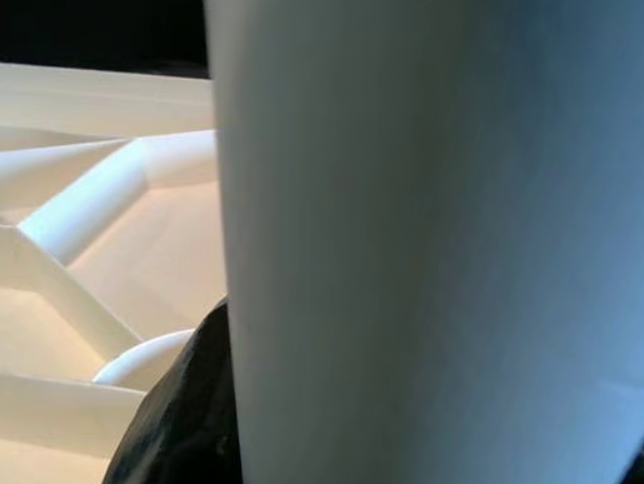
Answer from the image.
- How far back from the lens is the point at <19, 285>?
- 19.4 cm
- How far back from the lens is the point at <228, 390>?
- 6.5 cm
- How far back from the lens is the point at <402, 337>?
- 5.0 cm
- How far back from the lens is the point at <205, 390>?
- 6.5 cm
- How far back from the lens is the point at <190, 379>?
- 6.6 cm
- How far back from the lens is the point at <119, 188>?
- 25.0 cm
